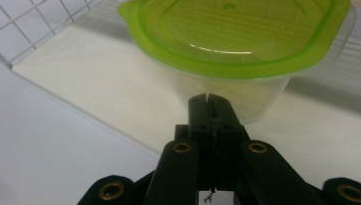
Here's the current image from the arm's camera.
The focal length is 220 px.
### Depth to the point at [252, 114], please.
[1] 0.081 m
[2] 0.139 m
2

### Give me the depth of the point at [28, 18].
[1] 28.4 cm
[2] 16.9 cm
1

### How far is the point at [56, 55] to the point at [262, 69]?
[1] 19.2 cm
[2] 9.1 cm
1

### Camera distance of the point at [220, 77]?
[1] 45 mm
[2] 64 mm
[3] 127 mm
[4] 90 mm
4

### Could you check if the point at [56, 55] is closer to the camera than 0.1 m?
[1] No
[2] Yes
1

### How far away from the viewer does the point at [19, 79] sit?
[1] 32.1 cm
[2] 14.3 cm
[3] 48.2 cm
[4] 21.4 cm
4

